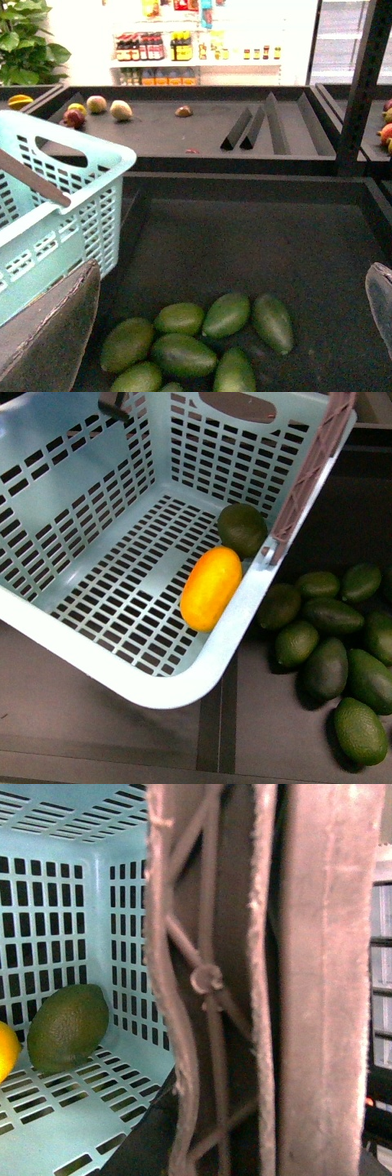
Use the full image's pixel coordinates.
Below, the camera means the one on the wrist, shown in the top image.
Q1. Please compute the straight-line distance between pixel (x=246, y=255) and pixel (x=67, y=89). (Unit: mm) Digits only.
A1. 1300

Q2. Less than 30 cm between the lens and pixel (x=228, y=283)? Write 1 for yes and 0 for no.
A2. 0

